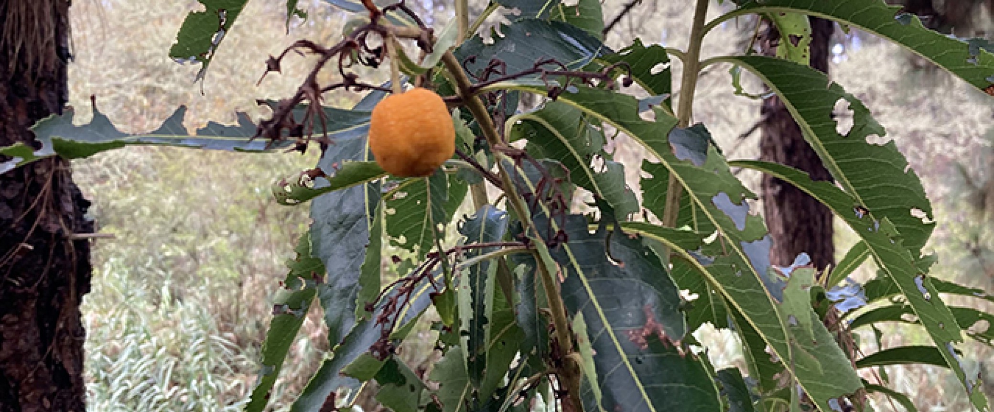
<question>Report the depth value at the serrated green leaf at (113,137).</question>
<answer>298 millimeters</answer>
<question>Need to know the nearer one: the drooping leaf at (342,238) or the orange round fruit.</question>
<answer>the orange round fruit</answer>
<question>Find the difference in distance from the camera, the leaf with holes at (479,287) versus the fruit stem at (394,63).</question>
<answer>155 millimeters</answer>
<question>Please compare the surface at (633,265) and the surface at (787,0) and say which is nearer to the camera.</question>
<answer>the surface at (633,265)</answer>
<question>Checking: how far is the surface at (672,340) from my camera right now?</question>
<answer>350 millimeters</answer>
